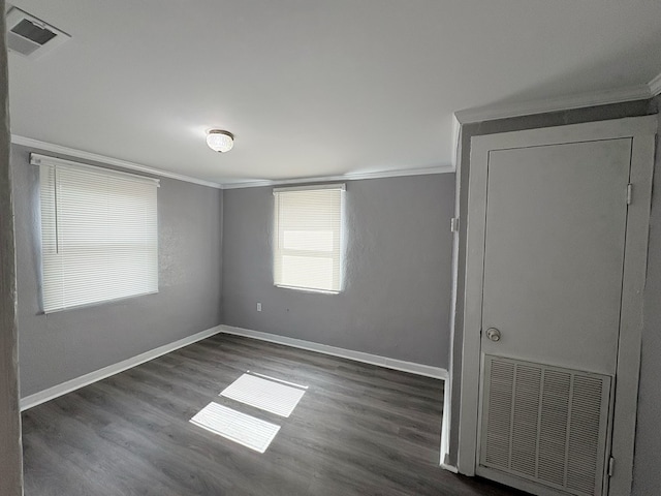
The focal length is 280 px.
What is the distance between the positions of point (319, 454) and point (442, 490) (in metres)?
0.82

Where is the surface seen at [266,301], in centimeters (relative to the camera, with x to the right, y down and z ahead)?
(-93, 78, 414)

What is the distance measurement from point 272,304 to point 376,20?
3622 millimetres

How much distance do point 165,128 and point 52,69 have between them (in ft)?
2.42

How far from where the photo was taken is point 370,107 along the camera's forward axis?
5.70ft

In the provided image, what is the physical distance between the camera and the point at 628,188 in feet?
4.79

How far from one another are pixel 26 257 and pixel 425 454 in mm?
3576

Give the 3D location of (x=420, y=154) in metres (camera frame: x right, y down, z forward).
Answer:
(0.85, -0.88, 2.67)

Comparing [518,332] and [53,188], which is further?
[53,188]

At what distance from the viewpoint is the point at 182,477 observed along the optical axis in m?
1.80

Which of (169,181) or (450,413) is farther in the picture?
(169,181)

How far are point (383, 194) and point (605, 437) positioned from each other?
2.64 meters

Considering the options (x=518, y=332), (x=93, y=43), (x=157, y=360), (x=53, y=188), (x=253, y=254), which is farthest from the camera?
(x=253, y=254)

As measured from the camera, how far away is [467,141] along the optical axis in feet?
6.01

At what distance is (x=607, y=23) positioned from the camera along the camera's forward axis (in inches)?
41.1

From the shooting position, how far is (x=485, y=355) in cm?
180

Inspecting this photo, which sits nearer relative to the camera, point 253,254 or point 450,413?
point 450,413

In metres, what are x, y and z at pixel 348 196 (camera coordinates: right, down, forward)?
(0.23, -0.64, 3.57)

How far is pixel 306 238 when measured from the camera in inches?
151

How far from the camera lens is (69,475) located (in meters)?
1.80

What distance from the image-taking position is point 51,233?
2559mm

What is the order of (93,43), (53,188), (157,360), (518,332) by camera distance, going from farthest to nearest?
(157,360)
(53,188)
(518,332)
(93,43)

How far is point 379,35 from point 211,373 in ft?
11.0
